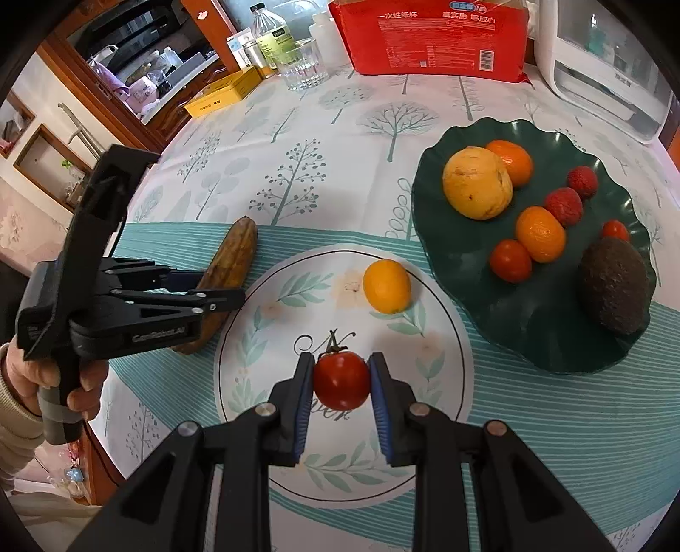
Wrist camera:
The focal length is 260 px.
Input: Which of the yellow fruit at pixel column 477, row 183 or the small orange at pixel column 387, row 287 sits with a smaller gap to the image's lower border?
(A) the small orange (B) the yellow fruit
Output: A
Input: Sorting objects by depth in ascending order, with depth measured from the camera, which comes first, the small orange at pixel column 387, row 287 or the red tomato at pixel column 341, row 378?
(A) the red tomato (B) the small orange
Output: A
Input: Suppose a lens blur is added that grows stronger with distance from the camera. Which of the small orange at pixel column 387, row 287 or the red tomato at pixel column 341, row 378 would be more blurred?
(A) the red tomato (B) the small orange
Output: B
